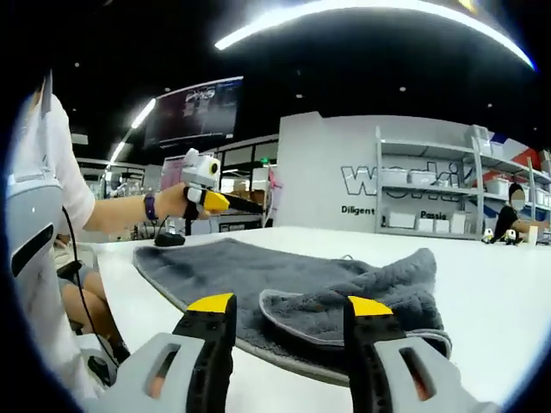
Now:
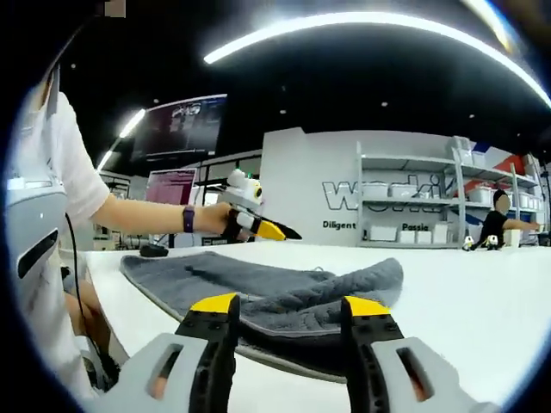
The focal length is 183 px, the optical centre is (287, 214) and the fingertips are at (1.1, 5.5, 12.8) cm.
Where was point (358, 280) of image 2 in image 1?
[399, 273]
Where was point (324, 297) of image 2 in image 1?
[365, 291]
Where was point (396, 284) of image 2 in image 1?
[430, 276]
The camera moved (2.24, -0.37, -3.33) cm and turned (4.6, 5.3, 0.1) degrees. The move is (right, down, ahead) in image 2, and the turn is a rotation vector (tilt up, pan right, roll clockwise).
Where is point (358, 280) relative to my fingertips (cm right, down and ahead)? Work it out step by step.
In image 1: (399, 273)
Lens distortion: too large to triangulate
Depth by eye ≈ 25.1 cm
Right of the camera ≈ 10.9 cm
Down from the camera ≈ 10.1 cm
Offset = (right, down, depth) − fingertips = (10.9, 10.1, 25.1) − (1.1, 5.5, 12.8) = (9.8, 4.6, 12.3) cm
Between the fingers? no
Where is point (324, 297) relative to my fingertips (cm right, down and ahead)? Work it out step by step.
In image 1: (365, 291)
Lens distortion: too large to triangulate
Depth by eye ≈ 22.5 cm
Right of the camera ≈ 5.0 cm
Down from the camera ≈ 11.1 cm
Offset = (right, down, depth) − fingertips = (5.0, 11.1, 22.5) − (1.1, 5.5, 12.8) = (3.9, 5.6, 9.7) cm
Between the fingers? no
